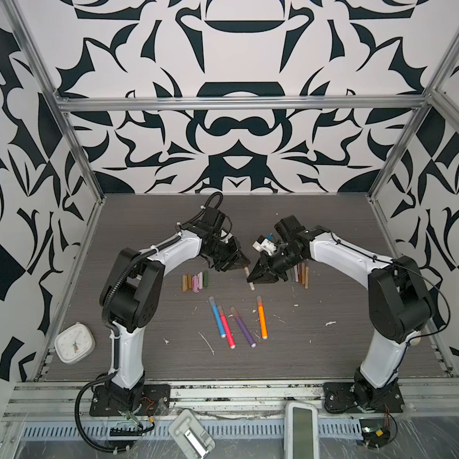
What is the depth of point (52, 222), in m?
0.952
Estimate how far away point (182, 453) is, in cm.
67.7
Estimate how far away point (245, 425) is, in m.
0.720
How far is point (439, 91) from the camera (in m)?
0.894
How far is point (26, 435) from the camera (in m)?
0.704
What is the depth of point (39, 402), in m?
0.768
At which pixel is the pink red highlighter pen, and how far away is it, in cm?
(228, 332), 86.0 cm
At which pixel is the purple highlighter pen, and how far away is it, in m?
(251, 342), 0.845 m
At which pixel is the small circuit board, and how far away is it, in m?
(375, 433), 0.711 m
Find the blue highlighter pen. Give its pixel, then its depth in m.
(216, 312), 0.896 m
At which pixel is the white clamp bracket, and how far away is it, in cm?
(189, 437), 68.4 cm
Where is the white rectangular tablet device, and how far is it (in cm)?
(300, 420), 68.7 cm
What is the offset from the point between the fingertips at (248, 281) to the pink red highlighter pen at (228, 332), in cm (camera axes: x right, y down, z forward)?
-6.1, 15.1, 0.1
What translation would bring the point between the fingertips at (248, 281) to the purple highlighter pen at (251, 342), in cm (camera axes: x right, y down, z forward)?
0.7, 17.6, -1.4
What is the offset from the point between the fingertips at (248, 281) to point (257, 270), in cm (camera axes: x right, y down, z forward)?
2.6, -3.5, -1.1
